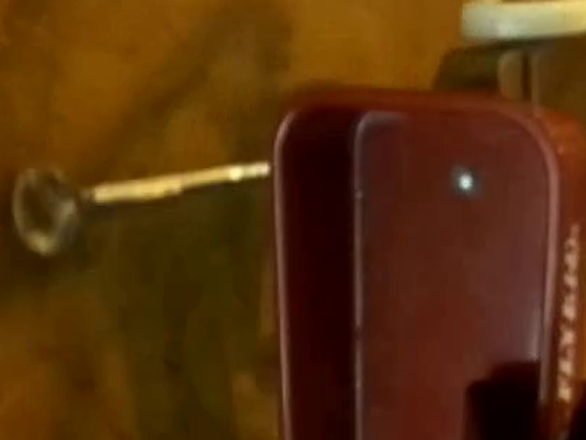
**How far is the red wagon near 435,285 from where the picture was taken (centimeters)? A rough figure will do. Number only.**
17

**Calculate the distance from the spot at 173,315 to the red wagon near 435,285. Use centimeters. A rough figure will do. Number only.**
5

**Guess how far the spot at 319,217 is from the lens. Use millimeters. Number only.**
170

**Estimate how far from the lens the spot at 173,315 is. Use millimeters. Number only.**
189

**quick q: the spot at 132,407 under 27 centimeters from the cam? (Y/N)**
Y

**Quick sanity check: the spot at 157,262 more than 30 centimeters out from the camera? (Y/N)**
N

